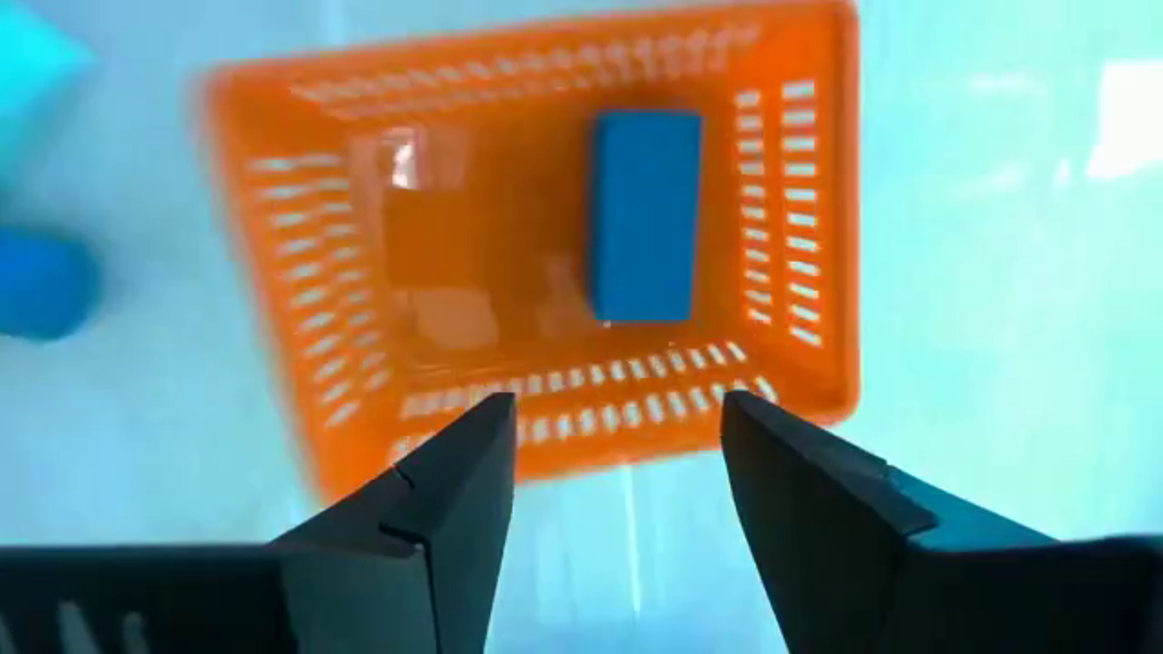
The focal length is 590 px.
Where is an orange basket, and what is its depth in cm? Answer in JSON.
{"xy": [547, 238], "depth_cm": 20.2}
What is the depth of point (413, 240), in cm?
19.8
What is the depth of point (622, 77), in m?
0.180
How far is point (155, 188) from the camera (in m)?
0.186
